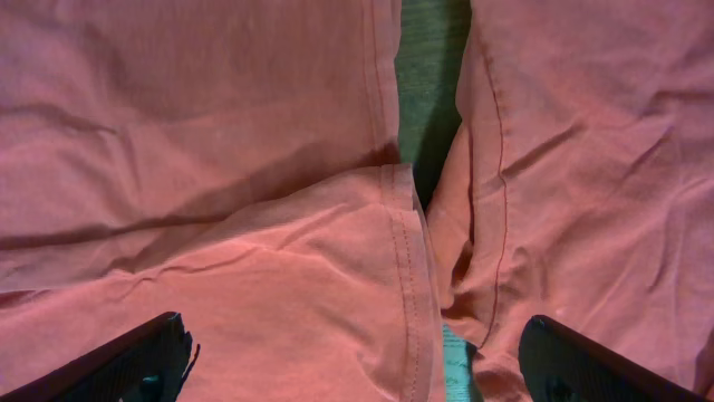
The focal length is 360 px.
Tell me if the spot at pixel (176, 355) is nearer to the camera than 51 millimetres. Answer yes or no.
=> no
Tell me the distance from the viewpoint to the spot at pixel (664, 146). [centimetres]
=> Roughly 17.5 centimetres.
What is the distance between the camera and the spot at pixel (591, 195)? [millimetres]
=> Estimated at 181 millimetres.
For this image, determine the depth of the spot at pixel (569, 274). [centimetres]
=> Its depth is about 18.6 centimetres.
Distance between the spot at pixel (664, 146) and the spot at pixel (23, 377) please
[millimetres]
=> Just about 386 millimetres.
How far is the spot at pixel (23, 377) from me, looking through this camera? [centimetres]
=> 22.5 centimetres or so.
